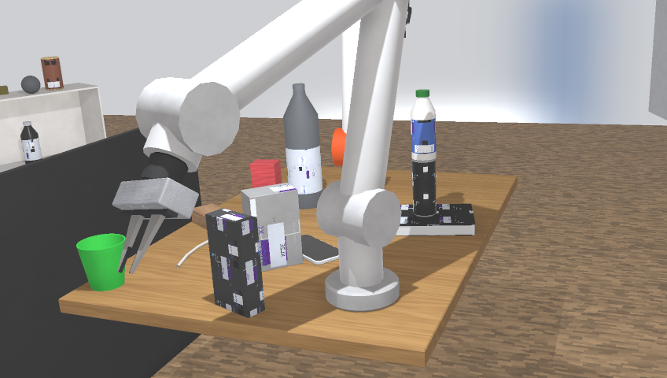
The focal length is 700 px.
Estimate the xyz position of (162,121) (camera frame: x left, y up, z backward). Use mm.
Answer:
(230, 90, -947)

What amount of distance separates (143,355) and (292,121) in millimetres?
941

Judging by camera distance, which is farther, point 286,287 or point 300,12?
point 286,287

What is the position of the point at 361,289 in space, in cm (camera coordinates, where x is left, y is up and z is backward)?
(-4.8, -17.3, -121.7)

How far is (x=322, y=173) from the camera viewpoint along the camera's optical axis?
211.7 cm

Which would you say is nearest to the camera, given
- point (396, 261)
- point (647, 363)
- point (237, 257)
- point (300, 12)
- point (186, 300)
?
point (300, 12)

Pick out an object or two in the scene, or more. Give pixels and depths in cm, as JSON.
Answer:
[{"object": "bottle", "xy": [303, 148], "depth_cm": 174.4}, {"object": "block", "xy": [265, 172], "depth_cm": 196.6}, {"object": "box", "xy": [235, 261], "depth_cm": 119.6}, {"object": "phone", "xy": [318, 250], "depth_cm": 148.0}]

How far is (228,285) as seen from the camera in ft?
4.029

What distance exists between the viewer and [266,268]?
140.9 cm

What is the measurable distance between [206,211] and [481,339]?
1.108 metres

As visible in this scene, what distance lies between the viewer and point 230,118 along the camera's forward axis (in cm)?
97.8

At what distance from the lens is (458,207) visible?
165.6cm

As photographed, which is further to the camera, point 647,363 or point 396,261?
point 647,363

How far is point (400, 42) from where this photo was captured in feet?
3.869

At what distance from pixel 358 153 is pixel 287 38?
0.243 meters

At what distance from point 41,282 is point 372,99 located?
1.061 metres

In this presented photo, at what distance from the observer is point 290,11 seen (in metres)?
1.070

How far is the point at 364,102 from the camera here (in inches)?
46.20
